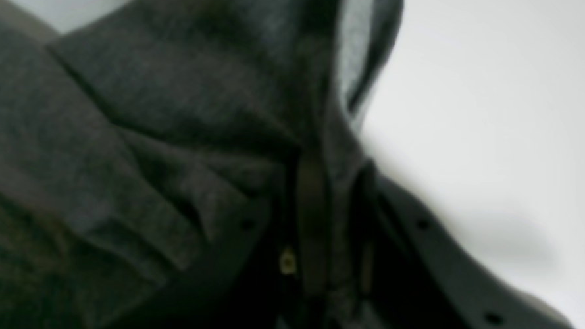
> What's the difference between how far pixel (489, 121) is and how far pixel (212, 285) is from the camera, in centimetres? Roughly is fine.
5 centimeters
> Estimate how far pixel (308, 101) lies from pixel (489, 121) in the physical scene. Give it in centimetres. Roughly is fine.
6 centimeters
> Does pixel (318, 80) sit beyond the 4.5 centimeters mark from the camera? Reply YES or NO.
YES
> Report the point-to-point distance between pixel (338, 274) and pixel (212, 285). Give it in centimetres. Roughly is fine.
4 centimeters
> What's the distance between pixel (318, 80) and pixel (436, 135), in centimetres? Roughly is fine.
5 centimeters
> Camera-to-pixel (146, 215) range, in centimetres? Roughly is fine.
12 centimeters
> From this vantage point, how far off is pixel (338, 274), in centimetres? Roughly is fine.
10 centimeters
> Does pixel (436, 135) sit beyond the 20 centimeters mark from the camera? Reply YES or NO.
NO
